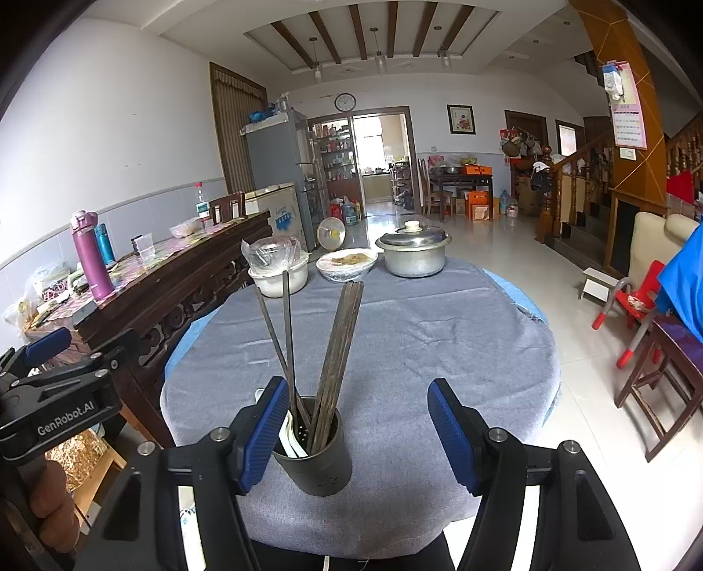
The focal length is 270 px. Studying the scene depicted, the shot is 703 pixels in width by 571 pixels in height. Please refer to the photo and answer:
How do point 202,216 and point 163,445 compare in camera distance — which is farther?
point 202,216

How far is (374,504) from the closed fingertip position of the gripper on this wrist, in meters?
0.21

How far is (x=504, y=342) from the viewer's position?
1.460ft

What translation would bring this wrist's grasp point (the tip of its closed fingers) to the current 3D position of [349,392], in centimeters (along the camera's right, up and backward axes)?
(-1.2, -9.0, -27.6)

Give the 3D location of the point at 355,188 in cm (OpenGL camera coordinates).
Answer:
(-1.5, 218.5, -451.0)

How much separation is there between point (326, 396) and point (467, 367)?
0.865 feet

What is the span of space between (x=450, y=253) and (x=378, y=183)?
2885mm

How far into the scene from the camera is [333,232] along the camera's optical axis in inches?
111.57

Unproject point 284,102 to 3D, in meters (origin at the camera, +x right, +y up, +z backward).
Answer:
(-0.849, 2.451, -2.405)

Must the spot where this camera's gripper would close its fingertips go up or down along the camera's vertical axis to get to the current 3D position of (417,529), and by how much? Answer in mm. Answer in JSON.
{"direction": "down", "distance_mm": 194}

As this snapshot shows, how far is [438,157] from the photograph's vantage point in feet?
13.25

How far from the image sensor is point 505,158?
385.9 cm

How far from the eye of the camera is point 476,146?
3.85 metres

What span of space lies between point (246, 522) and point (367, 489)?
153 mm

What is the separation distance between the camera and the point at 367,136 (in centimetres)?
421.0

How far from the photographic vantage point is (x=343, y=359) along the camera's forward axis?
9.69 inches

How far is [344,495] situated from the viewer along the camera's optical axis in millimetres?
256

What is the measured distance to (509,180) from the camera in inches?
159.37

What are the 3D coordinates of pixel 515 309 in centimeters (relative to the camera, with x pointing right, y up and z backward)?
(34.5, 0.1, -51.3)

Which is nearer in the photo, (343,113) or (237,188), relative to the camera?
(237,188)

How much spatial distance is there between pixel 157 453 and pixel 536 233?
13.193ft

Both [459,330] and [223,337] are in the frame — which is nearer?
[459,330]

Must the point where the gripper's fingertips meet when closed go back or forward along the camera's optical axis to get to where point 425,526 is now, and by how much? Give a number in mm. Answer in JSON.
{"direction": "forward", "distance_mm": 81}

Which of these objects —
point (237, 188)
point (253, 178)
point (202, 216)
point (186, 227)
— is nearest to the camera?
point (186, 227)

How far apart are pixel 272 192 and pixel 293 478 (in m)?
2.27

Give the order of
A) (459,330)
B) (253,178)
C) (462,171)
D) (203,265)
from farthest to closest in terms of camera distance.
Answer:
(462,171)
(253,178)
(203,265)
(459,330)

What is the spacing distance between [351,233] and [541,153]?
4147mm
